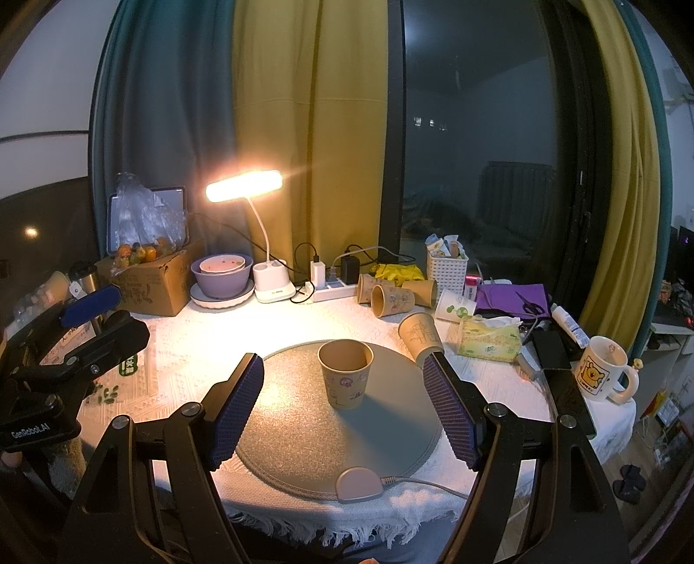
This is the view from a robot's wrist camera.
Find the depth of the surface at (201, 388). 36.1 cm
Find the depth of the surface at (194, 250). 64.1 cm
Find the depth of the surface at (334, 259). 71.0 cm
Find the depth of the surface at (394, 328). 55.0 cm
